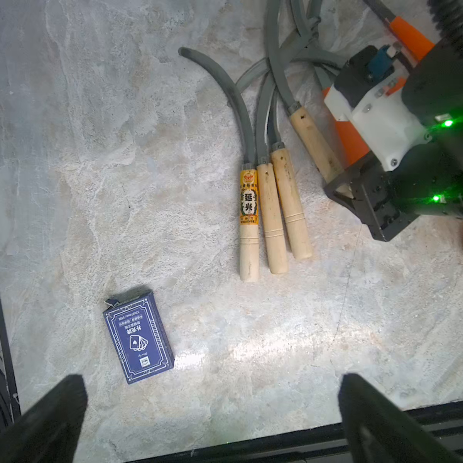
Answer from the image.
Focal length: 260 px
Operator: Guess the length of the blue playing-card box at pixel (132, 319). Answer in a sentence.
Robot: The real-world length of the blue playing-card box at pixel (132, 319) comes to approximately 9.0 cm.
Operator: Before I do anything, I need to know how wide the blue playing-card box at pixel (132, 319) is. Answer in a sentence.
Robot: The blue playing-card box at pixel (132, 319) is roughly 6.2 cm across.
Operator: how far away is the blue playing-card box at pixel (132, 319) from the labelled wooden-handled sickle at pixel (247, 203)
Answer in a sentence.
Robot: The distance from the labelled wooden-handled sickle at pixel (247, 203) to the blue playing-card box at pixel (132, 319) is 19.3 cm.
